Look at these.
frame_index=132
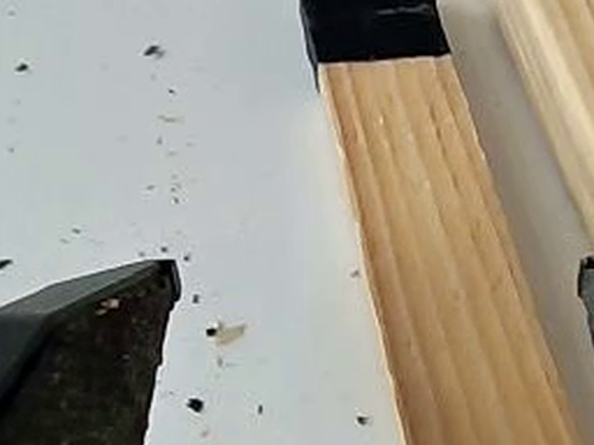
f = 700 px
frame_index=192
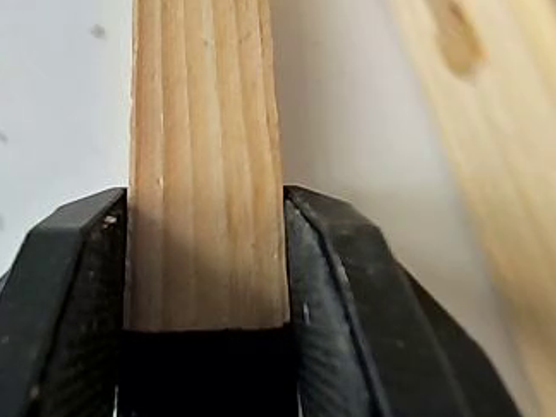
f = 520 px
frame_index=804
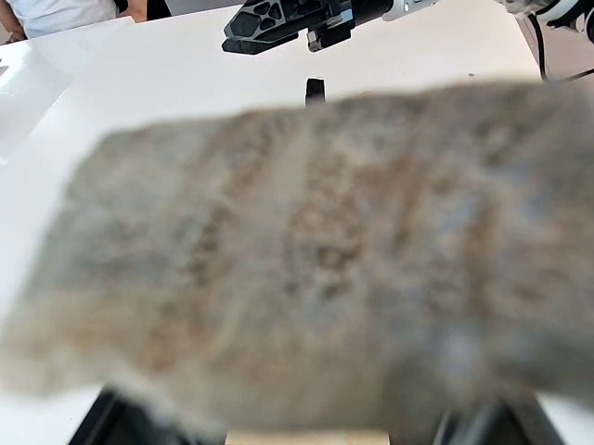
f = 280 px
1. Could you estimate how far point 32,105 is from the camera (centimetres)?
53.4
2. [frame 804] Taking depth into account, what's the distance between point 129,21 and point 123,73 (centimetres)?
24.2
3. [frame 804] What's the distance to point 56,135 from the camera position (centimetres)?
46.2
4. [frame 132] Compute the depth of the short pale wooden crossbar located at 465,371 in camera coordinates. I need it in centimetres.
10.7
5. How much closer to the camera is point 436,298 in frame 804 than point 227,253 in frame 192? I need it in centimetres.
2.2
